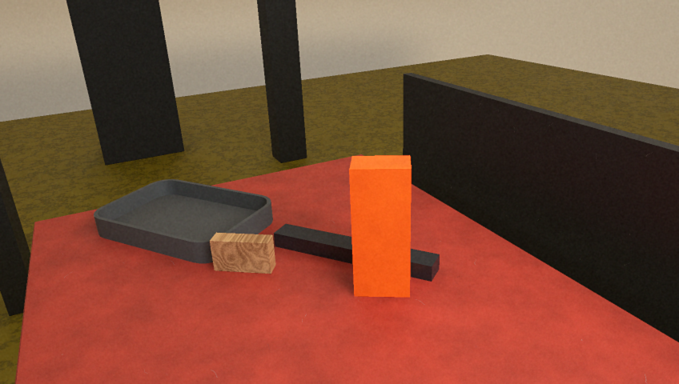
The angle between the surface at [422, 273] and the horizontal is 90 degrees.
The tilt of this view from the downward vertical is 67 degrees.
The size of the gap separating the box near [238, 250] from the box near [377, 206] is 11 centimeters.
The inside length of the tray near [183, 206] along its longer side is 24 centimeters.
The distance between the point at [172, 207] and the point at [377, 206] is 45 centimeters.
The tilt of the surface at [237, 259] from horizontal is 90 degrees.
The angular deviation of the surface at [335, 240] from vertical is 90 degrees.
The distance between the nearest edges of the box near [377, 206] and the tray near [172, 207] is 19 centimeters.
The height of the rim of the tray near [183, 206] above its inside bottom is 3 centimeters.
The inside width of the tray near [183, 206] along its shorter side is 16 centimeters.
